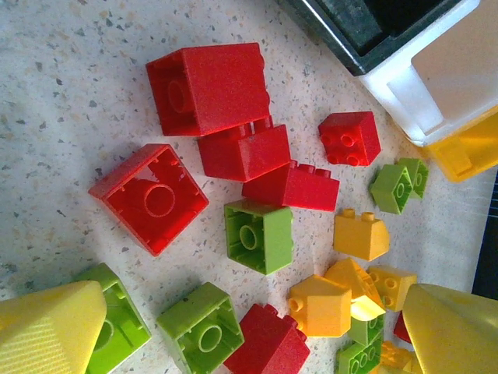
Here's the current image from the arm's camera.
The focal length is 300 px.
Question: If an outpainting tool extended the scene outward past the red lego @ x=151, y=192, away from the green brick @ x=260, y=243, which border would grow, left or right?
Answer: left

Question: If I stand where the camera is, which way do I move my hand to go from the red lego @ x=151, y=192 to the green brick @ x=260, y=243, left or right?
Answer: right

